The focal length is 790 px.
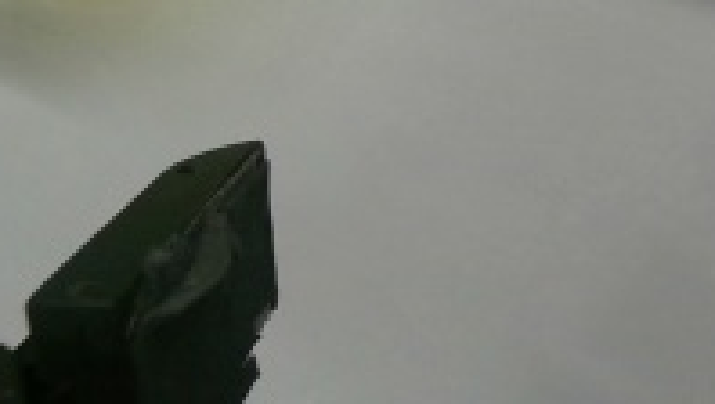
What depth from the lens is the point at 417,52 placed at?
0.21 metres

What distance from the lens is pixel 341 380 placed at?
172 mm

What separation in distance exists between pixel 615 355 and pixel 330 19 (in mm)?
120

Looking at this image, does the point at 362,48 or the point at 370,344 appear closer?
the point at 370,344

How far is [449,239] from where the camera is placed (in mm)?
180

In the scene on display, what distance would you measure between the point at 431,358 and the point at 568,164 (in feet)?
0.18

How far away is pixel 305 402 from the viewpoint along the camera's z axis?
0.564ft

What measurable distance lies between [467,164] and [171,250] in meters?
0.12

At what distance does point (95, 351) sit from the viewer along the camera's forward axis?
0.233 ft

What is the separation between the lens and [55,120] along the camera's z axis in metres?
0.23

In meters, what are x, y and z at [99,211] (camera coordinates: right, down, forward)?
(-0.063, 0.002, 0.210)

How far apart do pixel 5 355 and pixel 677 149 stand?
5.74 inches

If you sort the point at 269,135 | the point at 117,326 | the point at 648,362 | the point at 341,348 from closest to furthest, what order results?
the point at 117,326 → the point at 648,362 → the point at 341,348 → the point at 269,135

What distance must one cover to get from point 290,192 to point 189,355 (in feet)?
0.39

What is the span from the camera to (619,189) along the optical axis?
0.17m

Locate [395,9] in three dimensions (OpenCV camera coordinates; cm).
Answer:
(1.1, -5.3, 21.5)

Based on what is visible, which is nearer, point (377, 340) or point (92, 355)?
point (92, 355)

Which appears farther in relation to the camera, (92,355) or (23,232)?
(23,232)

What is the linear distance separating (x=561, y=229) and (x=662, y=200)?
24mm

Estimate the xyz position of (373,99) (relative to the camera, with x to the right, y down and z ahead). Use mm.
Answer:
(5, -27, 203)

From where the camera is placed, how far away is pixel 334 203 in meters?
0.19

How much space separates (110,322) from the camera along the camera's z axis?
7.0cm

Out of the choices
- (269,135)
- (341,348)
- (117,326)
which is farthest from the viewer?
(269,135)
